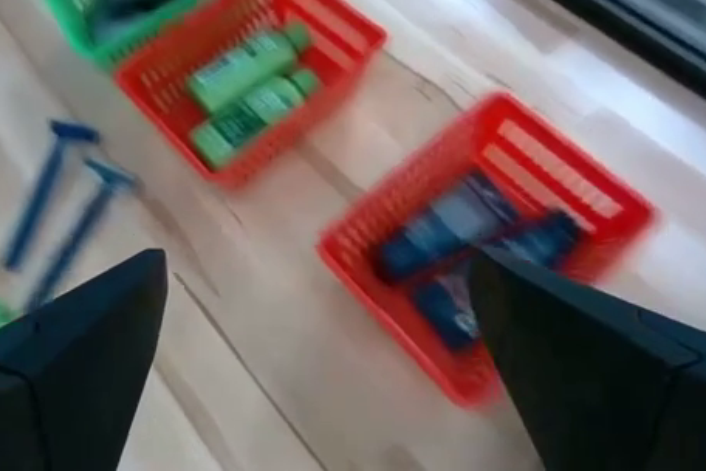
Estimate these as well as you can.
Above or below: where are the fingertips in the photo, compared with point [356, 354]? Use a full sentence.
In the photo, the fingertips are above point [356, 354].
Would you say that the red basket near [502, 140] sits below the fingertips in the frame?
No.
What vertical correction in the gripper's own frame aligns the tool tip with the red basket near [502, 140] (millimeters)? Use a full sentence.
The TCP, moving up or down in the tool frame to center on the red basket near [502, 140], needs to go 27 millimeters down.
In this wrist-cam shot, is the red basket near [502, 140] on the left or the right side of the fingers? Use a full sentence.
Aligning the TCP with the red basket near [502, 140] requires a shift to the right.
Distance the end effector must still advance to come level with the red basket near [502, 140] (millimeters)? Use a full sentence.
Depth-wise, along the approach, the red basket near [502, 140] lies in front of the fingers by 216 millimeters.
